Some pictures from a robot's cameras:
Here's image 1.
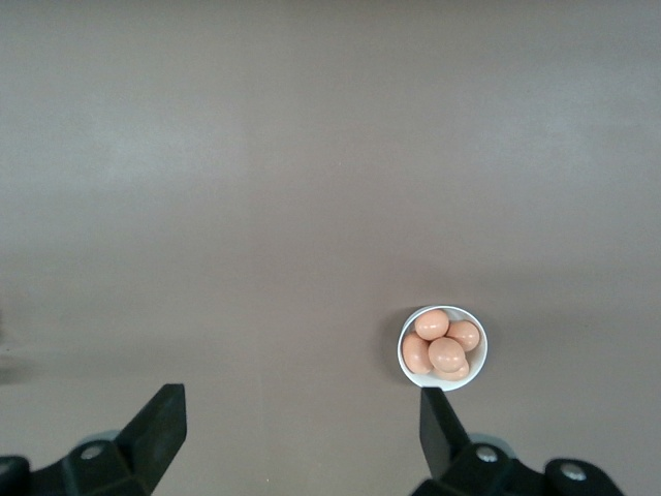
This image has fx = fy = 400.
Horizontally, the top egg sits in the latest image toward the right.
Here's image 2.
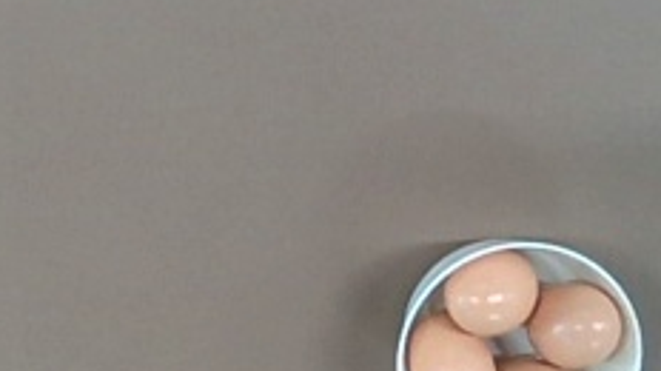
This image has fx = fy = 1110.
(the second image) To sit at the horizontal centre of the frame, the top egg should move left.
